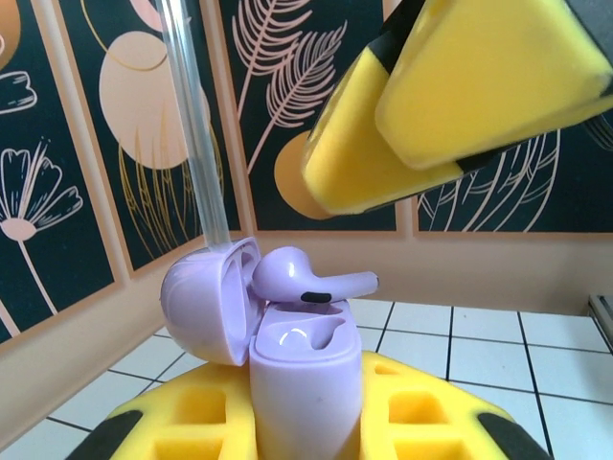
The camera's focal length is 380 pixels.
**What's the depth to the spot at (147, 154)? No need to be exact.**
~71 cm

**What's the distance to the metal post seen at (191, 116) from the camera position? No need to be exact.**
~79 cm

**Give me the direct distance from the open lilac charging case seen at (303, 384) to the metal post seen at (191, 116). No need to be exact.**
~82 cm

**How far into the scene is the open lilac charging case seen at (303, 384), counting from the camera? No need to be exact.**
~6 cm

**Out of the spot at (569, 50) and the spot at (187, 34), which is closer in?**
The spot at (569, 50)

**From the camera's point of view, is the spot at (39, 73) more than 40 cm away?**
Yes

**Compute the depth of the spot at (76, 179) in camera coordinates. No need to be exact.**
~58 cm

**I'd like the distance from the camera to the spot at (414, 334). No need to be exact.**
~59 cm

